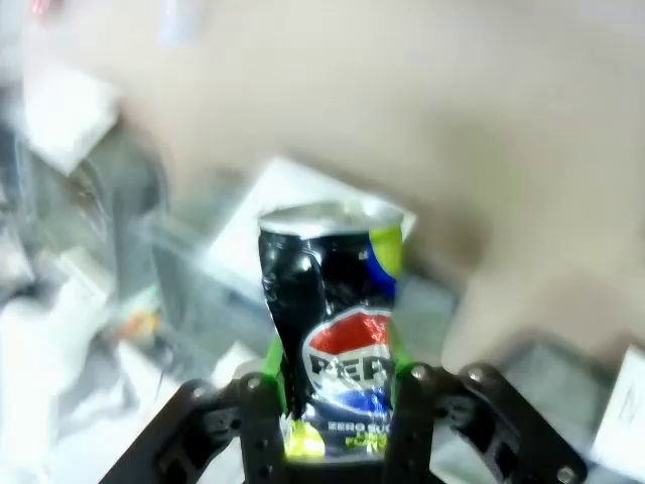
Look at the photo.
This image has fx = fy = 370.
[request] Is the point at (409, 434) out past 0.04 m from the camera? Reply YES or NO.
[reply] YES
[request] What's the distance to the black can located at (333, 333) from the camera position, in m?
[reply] 0.116
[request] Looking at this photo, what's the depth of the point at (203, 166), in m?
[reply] 0.346
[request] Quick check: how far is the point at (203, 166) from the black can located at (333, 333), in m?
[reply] 0.284
